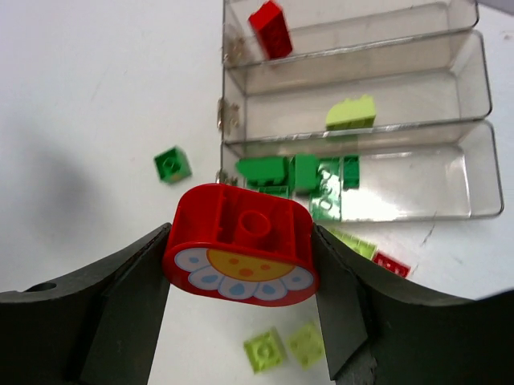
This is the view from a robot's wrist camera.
Is the green lego at pixel [172, 164] lost if only the left half of the frame is kept?
Options: no | yes
no
Would a hand coming straight in from the right edge of the frame pass the green lego at pixel [172, 164]'s horizontal position before reaching the green brick at pixel [306, 345]'s?
Options: no | yes
no
